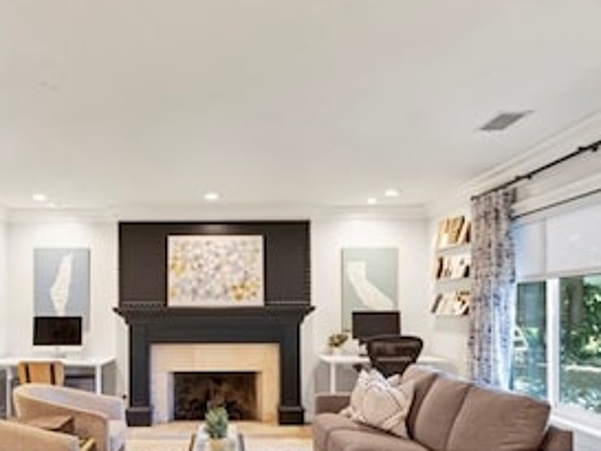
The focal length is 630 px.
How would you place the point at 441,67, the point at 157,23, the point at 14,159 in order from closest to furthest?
the point at 157,23, the point at 441,67, the point at 14,159

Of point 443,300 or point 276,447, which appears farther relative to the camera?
point 443,300

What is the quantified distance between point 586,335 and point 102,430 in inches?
140

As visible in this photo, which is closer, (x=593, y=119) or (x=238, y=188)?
(x=593, y=119)

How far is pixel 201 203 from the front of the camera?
7133 millimetres

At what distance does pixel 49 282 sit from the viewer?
7198 mm

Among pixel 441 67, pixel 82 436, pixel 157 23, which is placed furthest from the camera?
pixel 82 436

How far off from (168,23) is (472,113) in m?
2.19

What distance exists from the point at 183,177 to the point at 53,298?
9.02 ft

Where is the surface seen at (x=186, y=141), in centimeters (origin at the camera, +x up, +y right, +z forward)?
(58, -84, 454)

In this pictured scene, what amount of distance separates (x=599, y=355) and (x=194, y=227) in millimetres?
4428

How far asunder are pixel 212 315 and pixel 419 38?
480cm

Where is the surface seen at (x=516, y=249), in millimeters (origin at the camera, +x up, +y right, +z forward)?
(-245, 1805, 5647)

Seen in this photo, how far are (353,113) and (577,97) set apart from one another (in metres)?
1.28

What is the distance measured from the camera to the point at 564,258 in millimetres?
4958

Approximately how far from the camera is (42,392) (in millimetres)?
4280

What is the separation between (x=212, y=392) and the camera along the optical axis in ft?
24.6

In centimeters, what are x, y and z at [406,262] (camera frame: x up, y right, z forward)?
(-49, 122, 771)

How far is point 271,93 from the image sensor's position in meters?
3.63

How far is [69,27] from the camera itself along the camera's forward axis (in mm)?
2705

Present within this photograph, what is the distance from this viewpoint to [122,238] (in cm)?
726

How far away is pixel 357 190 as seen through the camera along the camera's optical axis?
661 cm

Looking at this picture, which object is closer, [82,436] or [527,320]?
[82,436]
